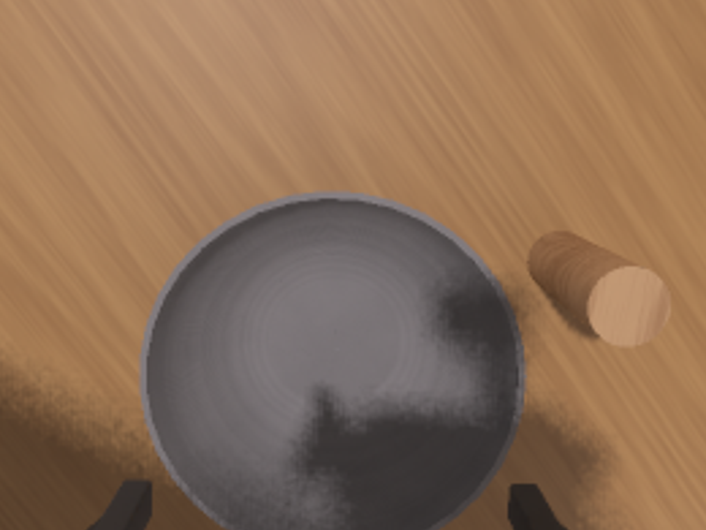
Operator: Range to the cylinder near <601, 289>? Report lengths in millimetres. Roughly is fine. Digits only.
Robot: 232
Operator: Range to the point at <487, 39>? Report lengths in millimetres. Roughly is fine. Digits only.
Robot: 280
Operator: Range to the bowl near <332, 376>? Report lengths in millimetres. Roughly is fine. Digits only.
Robot: 314
Operator: Range to the point at <354, 1>? Report lengths in millimetres. Roughly is fine. Digits only.
Robot: 274
